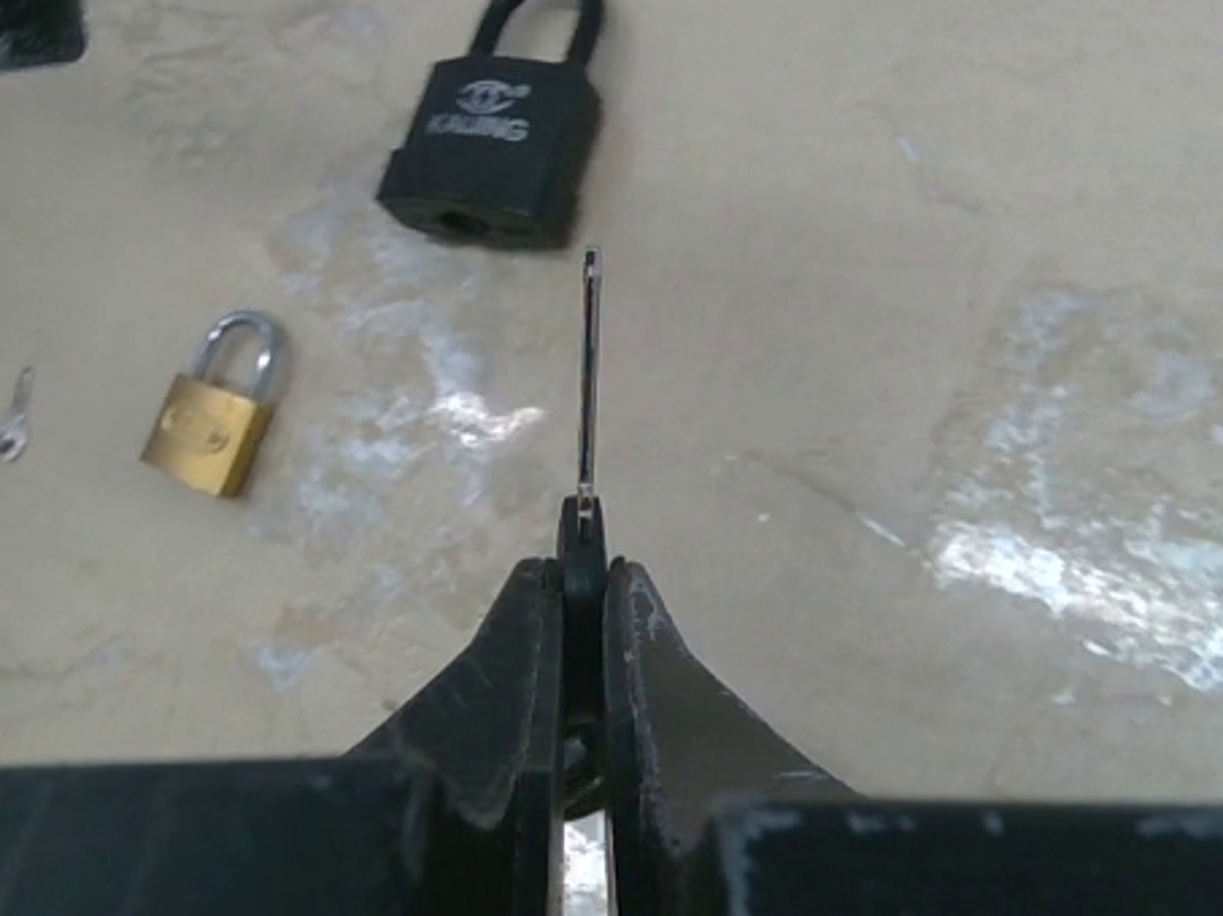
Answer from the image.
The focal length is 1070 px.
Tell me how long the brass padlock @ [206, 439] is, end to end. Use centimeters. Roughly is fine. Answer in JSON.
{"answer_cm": 6}
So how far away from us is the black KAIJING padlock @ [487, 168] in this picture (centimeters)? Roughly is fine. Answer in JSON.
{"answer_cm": 29}
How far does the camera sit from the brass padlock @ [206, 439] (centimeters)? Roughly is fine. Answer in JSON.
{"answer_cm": 33}
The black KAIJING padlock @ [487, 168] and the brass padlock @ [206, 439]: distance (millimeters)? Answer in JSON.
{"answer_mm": 122}
